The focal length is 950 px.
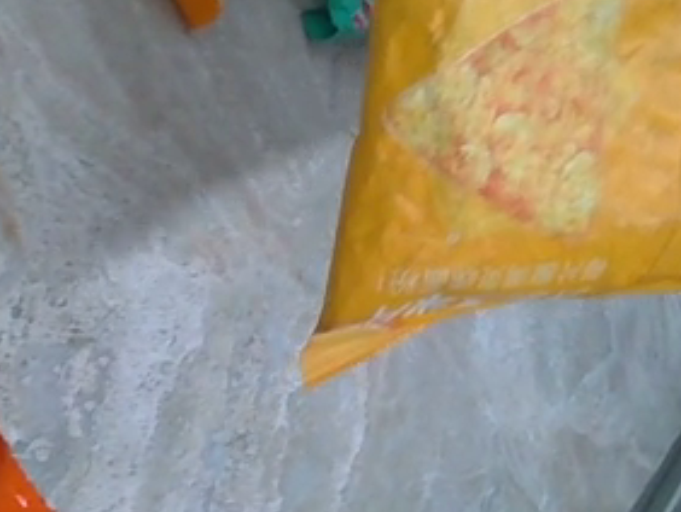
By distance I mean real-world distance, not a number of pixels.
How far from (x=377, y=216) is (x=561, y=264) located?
0.130ft

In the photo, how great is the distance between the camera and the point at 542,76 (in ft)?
0.54

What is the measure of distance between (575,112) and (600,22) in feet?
0.05

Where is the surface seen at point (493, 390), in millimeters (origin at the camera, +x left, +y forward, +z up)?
(-54, 348, -48)

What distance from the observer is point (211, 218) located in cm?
24.8

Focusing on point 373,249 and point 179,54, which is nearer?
point 373,249

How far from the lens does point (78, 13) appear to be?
22.4cm

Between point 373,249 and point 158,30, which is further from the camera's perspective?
point 158,30

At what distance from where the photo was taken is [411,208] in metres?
0.16

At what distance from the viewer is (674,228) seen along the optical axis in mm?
189

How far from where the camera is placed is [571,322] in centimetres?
40.9

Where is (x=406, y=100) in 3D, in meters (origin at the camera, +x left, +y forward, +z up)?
(-0.010, 0.156, 0.025)

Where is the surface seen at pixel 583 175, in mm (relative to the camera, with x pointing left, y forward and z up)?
(-42, 175, 14)

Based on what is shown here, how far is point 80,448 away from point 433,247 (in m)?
0.09

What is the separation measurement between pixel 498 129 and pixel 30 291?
0.10 m

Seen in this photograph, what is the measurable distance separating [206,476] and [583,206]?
11.1cm

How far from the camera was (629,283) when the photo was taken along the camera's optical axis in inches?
7.66

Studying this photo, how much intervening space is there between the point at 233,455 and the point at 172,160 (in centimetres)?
7.7

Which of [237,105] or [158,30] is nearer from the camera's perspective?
[158,30]

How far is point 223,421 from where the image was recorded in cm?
23.7

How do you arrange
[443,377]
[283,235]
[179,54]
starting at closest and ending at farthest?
[179,54]
[283,235]
[443,377]

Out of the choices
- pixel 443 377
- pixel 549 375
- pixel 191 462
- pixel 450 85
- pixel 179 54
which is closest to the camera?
pixel 450 85

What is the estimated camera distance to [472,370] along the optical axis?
0.34 m
